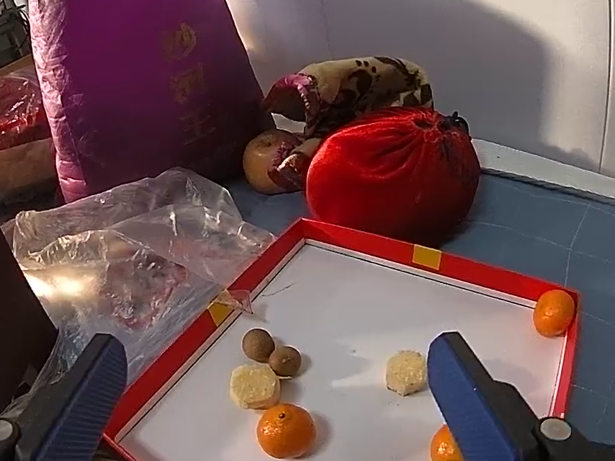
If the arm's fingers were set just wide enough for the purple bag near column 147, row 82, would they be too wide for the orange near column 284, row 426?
yes
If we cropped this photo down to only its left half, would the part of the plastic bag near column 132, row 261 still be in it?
yes
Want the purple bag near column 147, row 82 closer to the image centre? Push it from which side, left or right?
left
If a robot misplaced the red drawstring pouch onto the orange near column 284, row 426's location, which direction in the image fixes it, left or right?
right
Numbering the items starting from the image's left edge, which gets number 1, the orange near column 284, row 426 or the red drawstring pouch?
the orange
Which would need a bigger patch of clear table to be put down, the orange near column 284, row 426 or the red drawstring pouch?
the red drawstring pouch
